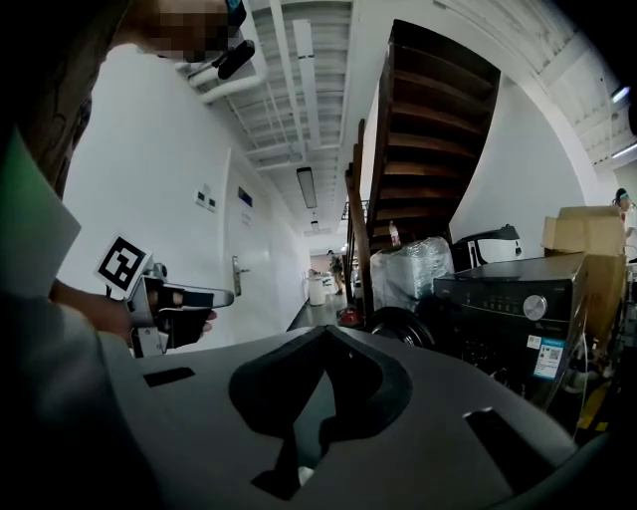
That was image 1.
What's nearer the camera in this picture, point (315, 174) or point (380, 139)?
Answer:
point (380, 139)
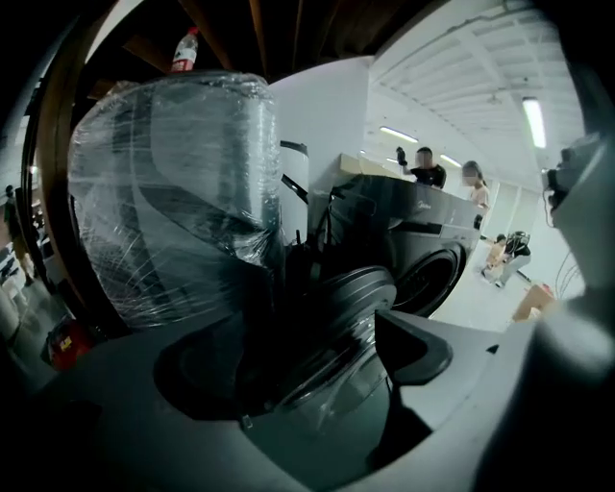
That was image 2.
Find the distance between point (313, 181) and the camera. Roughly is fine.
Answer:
5 ft
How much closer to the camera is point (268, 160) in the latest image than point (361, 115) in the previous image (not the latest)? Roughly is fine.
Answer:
3 ft
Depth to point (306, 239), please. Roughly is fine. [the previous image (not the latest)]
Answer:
16 ft
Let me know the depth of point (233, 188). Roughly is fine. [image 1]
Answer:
4 ft
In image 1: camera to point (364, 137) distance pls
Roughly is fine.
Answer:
4 ft
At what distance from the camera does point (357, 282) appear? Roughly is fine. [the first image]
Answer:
7 ft
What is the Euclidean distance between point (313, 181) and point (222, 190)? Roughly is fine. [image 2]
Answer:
5 ft
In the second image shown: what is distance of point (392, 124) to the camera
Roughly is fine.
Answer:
9 ft
